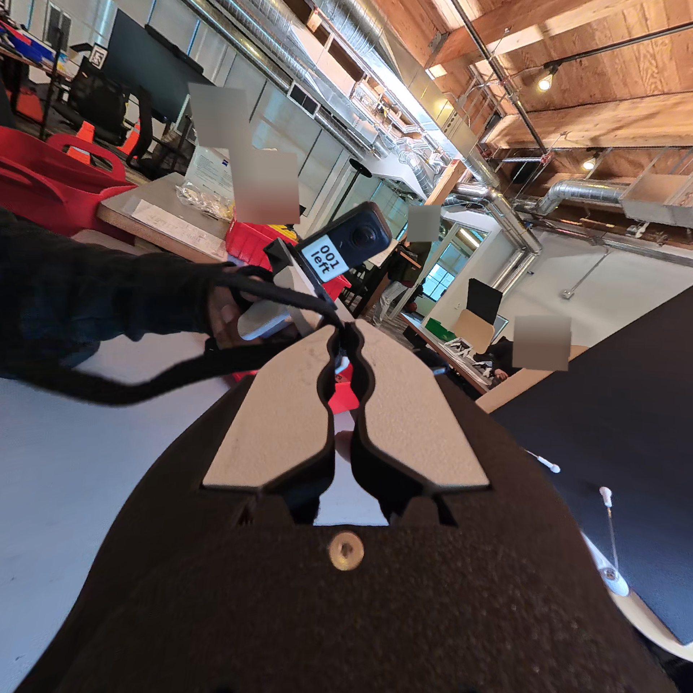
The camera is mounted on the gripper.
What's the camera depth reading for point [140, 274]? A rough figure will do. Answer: About 0.3 meters.
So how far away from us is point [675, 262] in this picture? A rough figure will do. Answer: About 3.6 meters.
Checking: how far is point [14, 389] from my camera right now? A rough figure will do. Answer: About 0.3 meters.
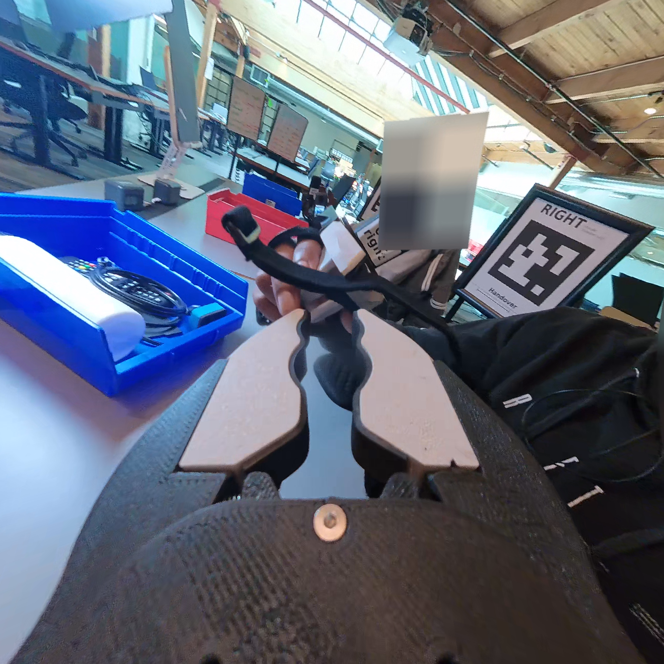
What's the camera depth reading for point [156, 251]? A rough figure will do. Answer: About 0.5 meters.
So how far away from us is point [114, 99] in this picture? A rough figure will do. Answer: About 2.5 meters.
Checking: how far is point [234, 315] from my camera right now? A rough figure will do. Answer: About 0.4 meters.
